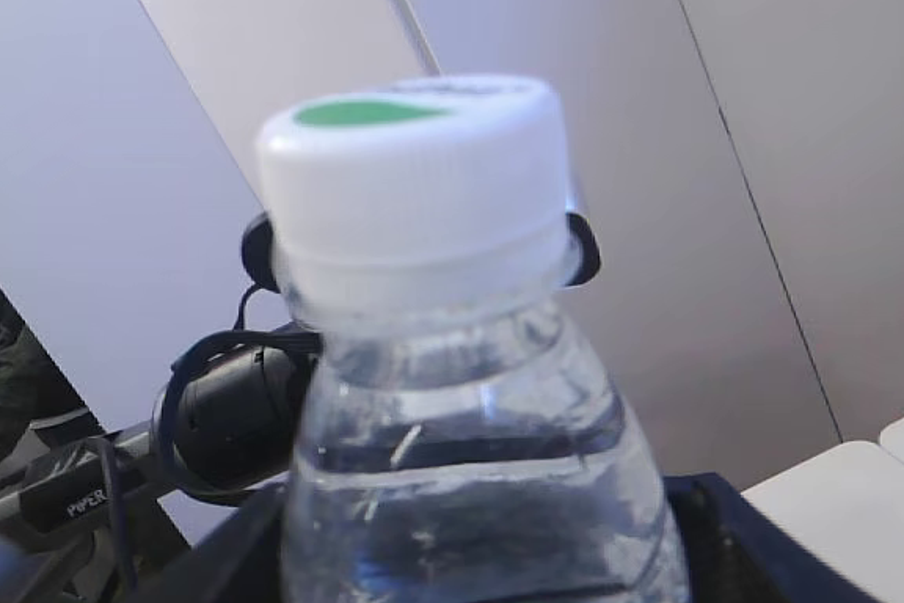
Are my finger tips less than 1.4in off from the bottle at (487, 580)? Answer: yes
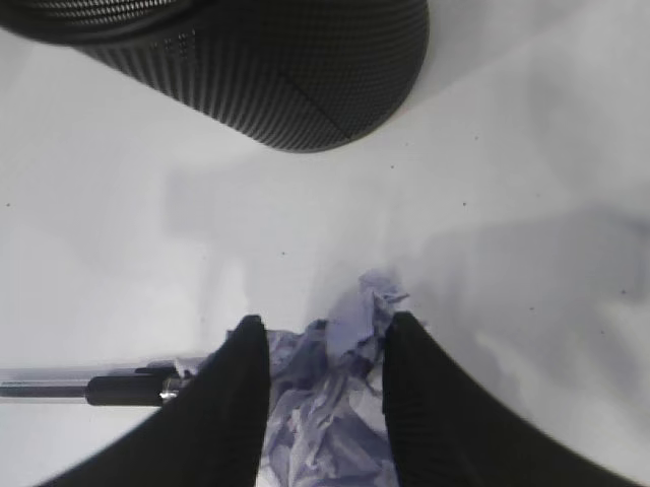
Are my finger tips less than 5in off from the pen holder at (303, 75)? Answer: yes
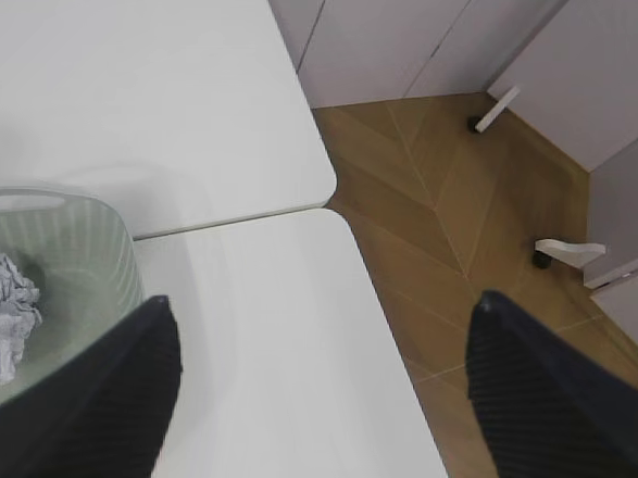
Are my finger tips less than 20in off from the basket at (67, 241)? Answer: yes
